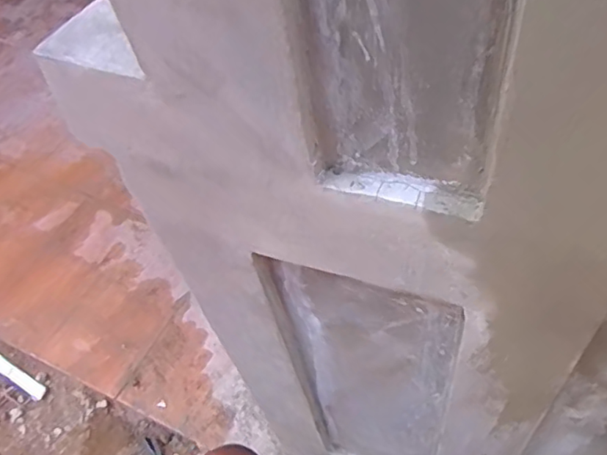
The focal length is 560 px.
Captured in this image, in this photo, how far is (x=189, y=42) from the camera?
0.300 meters

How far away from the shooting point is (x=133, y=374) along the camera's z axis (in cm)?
112.1

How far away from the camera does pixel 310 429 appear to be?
31.14 inches

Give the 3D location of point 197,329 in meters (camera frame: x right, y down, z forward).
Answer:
(-0.215, 0.209, 1.155)

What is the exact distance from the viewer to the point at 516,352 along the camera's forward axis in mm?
425

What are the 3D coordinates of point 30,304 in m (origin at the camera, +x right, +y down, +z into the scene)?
(-0.592, 0.168, 1.274)

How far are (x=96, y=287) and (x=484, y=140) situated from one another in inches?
44.40

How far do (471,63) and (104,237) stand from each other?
1197 millimetres

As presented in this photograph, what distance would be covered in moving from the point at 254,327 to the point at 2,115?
132.7cm

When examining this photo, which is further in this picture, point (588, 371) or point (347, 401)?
point (347, 401)

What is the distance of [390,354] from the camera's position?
0.541 metres

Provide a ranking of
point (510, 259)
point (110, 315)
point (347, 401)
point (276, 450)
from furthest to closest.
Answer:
point (110, 315)
point (276, 450)
point (347, 401)
point (510, 259)

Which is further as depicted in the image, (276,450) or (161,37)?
(276,450)

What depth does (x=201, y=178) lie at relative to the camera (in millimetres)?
395

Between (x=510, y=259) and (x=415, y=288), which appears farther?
(x=415, y=288)

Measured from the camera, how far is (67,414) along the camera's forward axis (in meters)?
1.129

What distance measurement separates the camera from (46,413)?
1.134 meters

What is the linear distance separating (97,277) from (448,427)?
0.910 meters

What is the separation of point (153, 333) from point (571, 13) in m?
1.089

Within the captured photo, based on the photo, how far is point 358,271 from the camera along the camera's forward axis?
0.419 metres

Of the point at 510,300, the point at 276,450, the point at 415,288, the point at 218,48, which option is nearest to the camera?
the point at 218,48

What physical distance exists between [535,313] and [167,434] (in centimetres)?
86.8

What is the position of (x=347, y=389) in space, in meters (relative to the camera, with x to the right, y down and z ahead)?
(0.053, 0.193, 0.658)
